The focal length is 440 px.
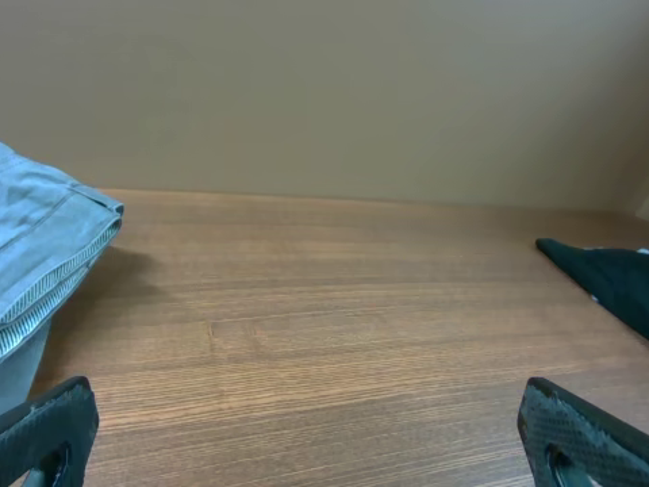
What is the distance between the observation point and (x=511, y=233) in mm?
711

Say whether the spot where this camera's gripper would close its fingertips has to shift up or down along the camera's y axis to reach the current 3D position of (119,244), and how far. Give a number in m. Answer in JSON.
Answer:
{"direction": "up", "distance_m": 0.033}

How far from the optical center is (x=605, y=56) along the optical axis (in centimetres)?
70.3

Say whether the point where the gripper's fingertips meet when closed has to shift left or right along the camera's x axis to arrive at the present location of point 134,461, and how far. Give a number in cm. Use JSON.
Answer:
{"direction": "left", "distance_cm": 10.9}

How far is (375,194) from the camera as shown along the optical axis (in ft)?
2.31

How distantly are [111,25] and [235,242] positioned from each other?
272 millimetres

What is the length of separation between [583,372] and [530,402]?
0.40 metres

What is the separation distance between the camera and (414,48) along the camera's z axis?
1.945 ft

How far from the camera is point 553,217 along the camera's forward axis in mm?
824

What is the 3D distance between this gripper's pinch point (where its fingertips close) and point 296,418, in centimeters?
23.1

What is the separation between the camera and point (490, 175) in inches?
30.05

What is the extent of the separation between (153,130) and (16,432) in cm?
52.8

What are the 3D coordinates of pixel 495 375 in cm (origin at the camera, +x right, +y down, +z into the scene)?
(15.3, 11.8, 39.5)

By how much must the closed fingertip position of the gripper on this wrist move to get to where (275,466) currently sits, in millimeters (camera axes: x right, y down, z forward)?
(-27, 106, 178)

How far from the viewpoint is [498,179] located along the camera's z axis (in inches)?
30.44

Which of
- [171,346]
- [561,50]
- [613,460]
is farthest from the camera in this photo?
[561,50]

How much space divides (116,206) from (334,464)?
10.10 inches

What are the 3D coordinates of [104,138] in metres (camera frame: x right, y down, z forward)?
(-0.269, -0.128, 0.526)

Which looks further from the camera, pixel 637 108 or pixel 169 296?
pixel 637 108

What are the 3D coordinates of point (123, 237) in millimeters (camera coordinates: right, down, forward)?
(-215, -7, 462)

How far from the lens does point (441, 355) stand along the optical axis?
1.325 ft

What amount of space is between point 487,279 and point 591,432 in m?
0.51

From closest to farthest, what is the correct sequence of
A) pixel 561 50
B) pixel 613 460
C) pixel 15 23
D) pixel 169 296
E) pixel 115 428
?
1. pixel 613 460
2. pixel 115 428
3. pixel 169 296
4. pixel 15 23
5. pixel 561 50

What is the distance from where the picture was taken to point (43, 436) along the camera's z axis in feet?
0.25

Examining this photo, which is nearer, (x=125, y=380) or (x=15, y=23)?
(x=125, y=380)

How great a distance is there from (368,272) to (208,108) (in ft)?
0.94

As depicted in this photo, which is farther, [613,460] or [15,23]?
[15,23]
